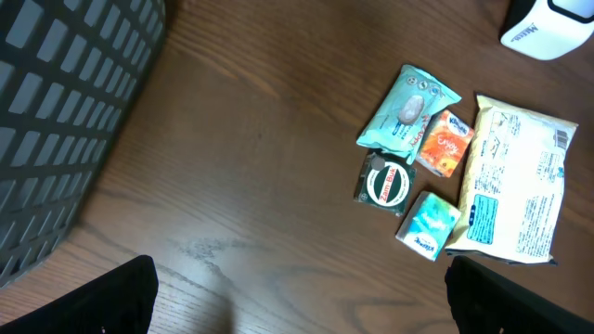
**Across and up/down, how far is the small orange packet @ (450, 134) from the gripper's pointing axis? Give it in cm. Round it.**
19cm right and 6cm down.

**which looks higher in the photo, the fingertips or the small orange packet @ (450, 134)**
The small orange packet @ (450, 134).

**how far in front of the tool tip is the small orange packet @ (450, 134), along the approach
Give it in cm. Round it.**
About 29cm.

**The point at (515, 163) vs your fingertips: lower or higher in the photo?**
Higher.

